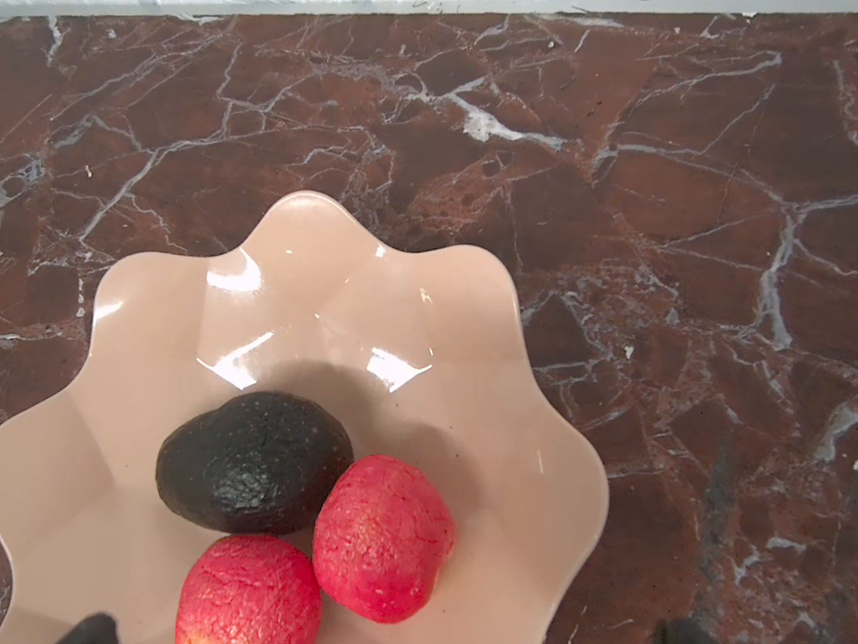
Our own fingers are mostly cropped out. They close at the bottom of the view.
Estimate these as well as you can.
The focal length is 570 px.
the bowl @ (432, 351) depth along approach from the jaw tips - 17.6 cm
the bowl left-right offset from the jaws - 2.9 cm right
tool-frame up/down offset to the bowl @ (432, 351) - 4.9 cm down
